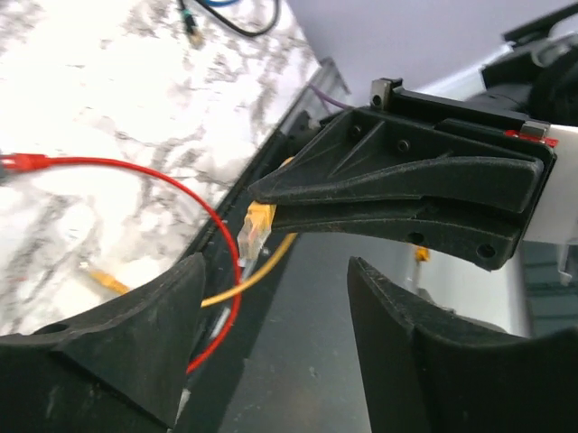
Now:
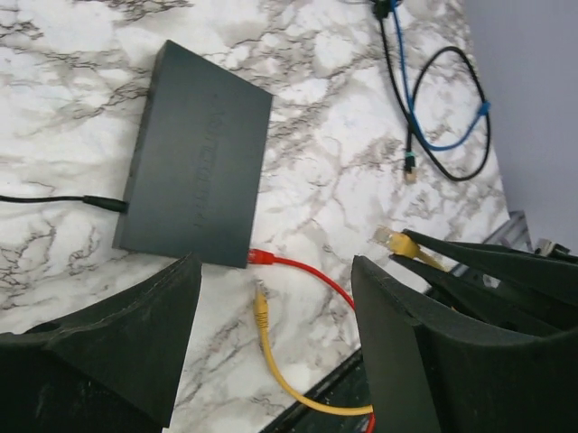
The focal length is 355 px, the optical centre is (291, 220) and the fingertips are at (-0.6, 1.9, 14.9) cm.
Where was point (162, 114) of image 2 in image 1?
out of view
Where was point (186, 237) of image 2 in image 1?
out of view
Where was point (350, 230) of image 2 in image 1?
[145, 110]
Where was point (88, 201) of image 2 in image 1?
out of view
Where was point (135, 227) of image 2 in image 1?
out of view
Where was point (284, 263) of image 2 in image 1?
[67, 163]
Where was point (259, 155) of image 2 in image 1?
out of view
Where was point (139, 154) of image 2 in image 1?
out of view
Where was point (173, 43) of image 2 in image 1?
out of view
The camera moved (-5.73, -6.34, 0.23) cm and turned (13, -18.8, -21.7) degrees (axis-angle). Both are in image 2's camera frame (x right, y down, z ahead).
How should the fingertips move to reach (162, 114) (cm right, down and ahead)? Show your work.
Match in image 1: out of view, so can't triangulate
Depth by eye ≈ 25.5 cm
Right of the camera ≈ -9.4 cm
Down from the camera ≈ -7.7 cm
From the fingertips = (right, down, depth) - fingertips = (-9.4, -7.7, 25.5) - (-0.6, 1.9, 14.9) = (-8.8, -9.6, 10.6) cm
Between the fingers? no
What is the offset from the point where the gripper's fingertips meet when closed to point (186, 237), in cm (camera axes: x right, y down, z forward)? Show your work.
Match in image 1: out of view, so can't triangulate
Depth by eye ≈ 26.2 cm
Right of the camera = (x - centre x) * depth / focal length = (186 - 291) * 26.2 / 355 = -7.7 cm
Down from the camera = (y - centre y) * depth / focal length = (237 - 220) * 26.2 / 355 = 1.3 cm
From the fingertips = (right, down, depth) - fingertips = (-7.7, 1.3, 26.2) - (-0.6, 1.9, 14.9) = (-7.1, -0.6, 11.3) cm
Between the fingers? no
